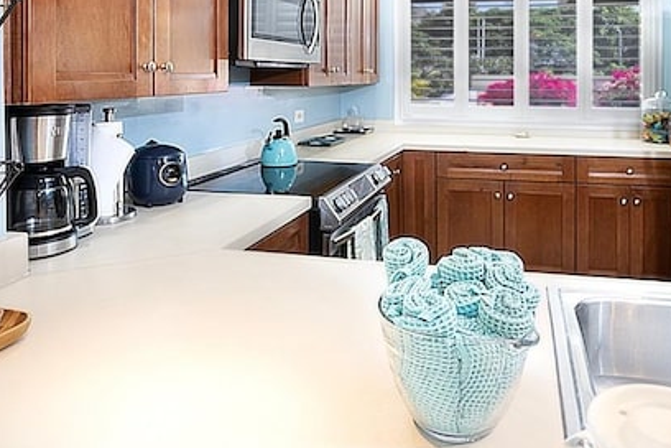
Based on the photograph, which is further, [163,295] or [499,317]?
[163,295]

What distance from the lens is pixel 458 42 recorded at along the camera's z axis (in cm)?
468

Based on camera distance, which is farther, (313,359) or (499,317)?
(313,359)

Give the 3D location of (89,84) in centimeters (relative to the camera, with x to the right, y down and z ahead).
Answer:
(-63, -36, 177)

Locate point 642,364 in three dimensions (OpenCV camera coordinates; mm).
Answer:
(586, 268, 1278)

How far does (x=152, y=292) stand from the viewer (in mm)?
1392

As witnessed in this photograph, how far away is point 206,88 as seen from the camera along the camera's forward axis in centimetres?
237

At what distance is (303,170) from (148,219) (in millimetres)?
1059

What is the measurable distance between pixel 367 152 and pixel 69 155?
2.02 metres

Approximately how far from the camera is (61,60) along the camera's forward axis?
167 cm

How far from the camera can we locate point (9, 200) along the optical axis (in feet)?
5.39

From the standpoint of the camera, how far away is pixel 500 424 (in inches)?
32.5

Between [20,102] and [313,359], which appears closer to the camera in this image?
[313,359]

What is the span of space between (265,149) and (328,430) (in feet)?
7.52

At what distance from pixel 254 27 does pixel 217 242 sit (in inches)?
42.5

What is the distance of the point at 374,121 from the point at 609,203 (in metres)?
1.83

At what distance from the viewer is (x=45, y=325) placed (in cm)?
121

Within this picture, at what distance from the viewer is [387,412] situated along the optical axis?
0.86 meters

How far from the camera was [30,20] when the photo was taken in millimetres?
1539

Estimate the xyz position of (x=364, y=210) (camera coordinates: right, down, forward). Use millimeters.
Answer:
(127, -62, 2950)

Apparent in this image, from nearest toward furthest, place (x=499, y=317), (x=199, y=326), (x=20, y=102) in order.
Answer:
(x=499, y=317)
(x=199, y=326)
(x=20, y=102)

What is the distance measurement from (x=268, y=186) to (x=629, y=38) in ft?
9.61

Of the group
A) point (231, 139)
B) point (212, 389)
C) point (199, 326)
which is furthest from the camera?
point (231, 139)
